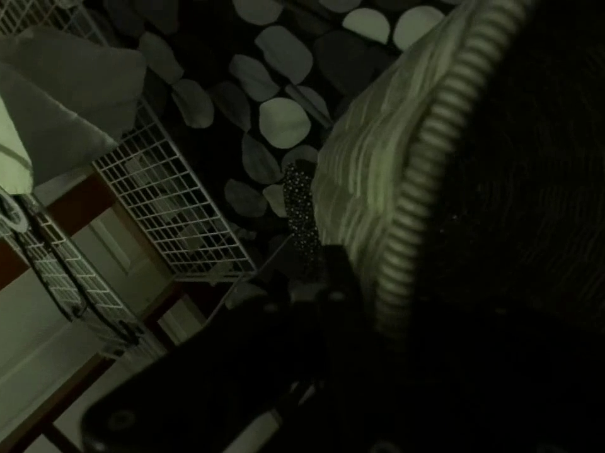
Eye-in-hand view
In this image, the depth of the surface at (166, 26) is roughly 0.703 metres.
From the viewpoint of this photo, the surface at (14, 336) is 1.450 metres away.
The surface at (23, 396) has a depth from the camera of 1.461 metres.
